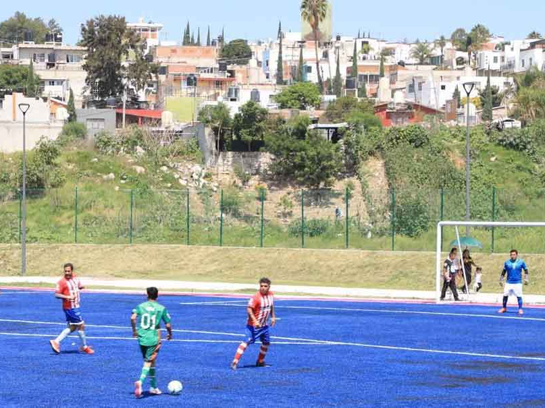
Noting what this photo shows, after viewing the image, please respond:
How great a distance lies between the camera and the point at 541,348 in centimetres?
2781

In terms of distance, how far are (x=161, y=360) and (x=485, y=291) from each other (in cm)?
2522

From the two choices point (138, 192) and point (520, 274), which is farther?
point (138, 192)

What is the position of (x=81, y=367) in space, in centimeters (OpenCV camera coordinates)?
(-396, 339, 2430)

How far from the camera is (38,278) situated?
2094 inches

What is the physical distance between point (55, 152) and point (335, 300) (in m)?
40.2

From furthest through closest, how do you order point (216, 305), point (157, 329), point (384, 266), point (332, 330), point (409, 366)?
point (384, 266) → point (216, 305) → point (332, 330) → point (409, 366) → point (157, 329)

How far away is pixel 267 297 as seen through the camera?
75.2 feet

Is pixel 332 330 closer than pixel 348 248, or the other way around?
pixel 332 330

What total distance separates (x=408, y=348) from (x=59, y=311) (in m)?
13.8

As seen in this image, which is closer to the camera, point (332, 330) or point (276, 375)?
point (276, 375)

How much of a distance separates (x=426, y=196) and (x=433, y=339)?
35.2 metres

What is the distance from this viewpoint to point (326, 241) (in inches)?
2495

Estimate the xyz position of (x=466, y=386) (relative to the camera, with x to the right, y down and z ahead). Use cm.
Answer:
(365, 343, 2216)

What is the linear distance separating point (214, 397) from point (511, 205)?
50.9m

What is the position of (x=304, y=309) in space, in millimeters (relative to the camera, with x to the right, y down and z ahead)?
(1078, 3505, 39085)

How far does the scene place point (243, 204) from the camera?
69.5 metres

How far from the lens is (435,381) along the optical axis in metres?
22.7

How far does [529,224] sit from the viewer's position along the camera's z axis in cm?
4169

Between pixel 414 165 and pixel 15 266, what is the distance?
101ft

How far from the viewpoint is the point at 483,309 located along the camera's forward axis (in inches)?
1541

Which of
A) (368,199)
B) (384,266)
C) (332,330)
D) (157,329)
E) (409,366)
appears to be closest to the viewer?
(157,329)

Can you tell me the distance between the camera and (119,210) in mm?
69984
